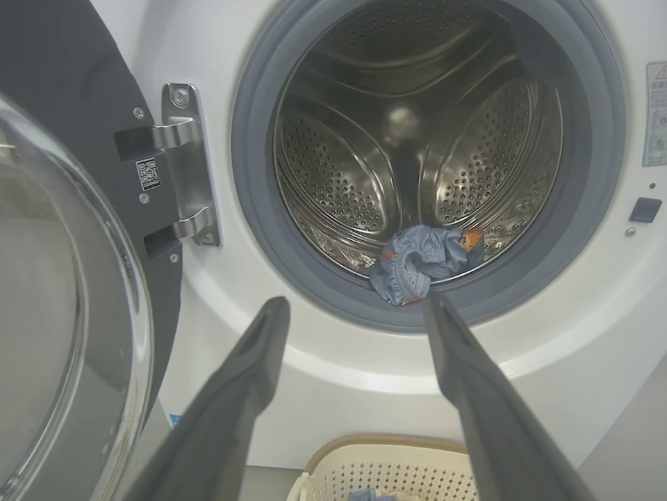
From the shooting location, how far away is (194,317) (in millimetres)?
370

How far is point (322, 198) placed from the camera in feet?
2.190

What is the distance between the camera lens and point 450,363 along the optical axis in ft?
0.247

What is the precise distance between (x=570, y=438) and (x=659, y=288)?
24.6 cm

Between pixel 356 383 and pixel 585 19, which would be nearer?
pixel 585 19

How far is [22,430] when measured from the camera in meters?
0.196

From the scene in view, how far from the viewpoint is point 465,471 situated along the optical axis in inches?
16.45

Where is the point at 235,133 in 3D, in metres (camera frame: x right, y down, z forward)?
(-0.079, -0.095, 0.293)

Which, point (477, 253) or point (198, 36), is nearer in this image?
point (198, 36)

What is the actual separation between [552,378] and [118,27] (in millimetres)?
511

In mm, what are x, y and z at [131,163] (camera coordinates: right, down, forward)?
(-134, -58, 241)

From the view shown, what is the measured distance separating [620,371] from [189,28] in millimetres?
530

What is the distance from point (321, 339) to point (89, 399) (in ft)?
0.722

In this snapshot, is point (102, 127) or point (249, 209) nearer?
point (102, 127)

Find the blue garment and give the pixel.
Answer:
(422, 261)

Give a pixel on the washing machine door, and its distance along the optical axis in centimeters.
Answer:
[5,298], 17.5 centimeters

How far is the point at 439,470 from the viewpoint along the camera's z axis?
43.0 centimetres

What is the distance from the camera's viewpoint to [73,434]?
212 millimetres

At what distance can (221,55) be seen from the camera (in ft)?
0.880
